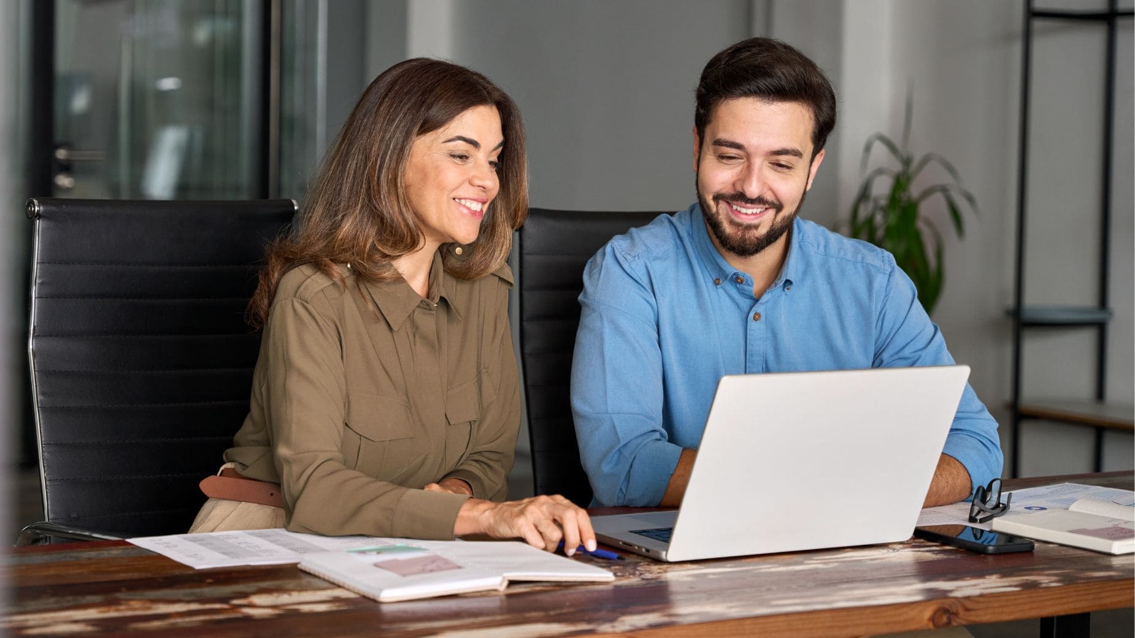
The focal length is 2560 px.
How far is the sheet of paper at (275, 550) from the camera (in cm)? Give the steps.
Edges: (152, 552), (389, 539)
Actual size across the view ≈ 29.1 cm
Size in the image = √((389 - 152)² + (552 - 539)²) = 237 px
Depth = focal length · actual size / size in the image = 2560 · 29.1 / 237 = 314.3 cm
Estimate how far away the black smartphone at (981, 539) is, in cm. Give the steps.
Edges: (916, 527), (1030, 551)
Actual size across the view ≈ 14.6 cm
Size in the image = √((1030 - 916)² + (551 - 527)²) = 116 px
Depth = focal length · actual size / size in the image = 2560 · 14.6 / 116 = 322.2 cm
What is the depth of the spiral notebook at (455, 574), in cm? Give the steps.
Edges: (300, 562), (613, 580)
Actual size across the view ≈ 37.2 cm
Size in the image = √((613 - 300)² + (580 - 562)²) = 314 px
Depth = focal length · actual size / size in the image = 2560 · 37.2 / 314 = 303.3 cm
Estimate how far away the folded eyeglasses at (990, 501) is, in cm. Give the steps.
Edges: (991, 480), (991, 520)
Actual size across the view ≈ 5.2 cm
Size in the image = 520 - 480 = 40 px
Depth = focal length · actual size / size in the image = 2560 · 5.2 / 40 = 332.8 cm
